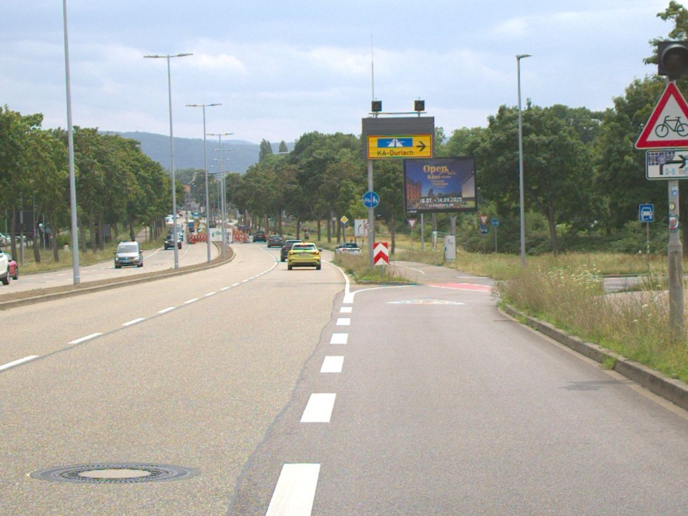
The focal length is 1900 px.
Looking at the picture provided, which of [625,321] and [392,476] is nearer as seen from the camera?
[392,476]

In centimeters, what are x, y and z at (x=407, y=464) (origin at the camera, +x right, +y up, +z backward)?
(42, -137, -1274)

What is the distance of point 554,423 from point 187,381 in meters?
5.63

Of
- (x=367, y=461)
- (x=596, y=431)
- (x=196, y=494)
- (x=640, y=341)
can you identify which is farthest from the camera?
(x=640, y=341)

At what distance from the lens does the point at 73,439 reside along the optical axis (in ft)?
46.5

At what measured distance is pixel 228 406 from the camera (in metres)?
17.1

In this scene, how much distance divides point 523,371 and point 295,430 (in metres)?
7.32

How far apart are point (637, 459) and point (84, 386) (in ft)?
25.2

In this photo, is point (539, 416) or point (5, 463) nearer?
point (5, 463)

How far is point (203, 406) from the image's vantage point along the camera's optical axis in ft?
56.1

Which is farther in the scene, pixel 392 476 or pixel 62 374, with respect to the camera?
pixel 62 374

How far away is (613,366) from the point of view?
2305cm

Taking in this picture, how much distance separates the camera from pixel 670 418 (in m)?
16.4

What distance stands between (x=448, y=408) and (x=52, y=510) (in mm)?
7152

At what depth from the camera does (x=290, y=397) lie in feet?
59.6

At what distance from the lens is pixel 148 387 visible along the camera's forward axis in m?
19.6

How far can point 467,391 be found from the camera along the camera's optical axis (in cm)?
1911

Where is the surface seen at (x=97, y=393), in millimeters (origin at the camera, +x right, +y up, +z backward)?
(-2418, -1314, -18519)

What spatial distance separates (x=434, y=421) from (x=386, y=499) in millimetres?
4885

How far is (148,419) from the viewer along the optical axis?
1584 centimetres

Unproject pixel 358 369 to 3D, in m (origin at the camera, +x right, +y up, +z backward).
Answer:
(0.17, -1.29, -22.21)

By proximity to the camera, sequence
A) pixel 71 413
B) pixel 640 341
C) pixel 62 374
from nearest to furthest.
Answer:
pixel 71 413
pixel 62 374
pixel 640 341

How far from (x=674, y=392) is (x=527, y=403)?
5.42ft
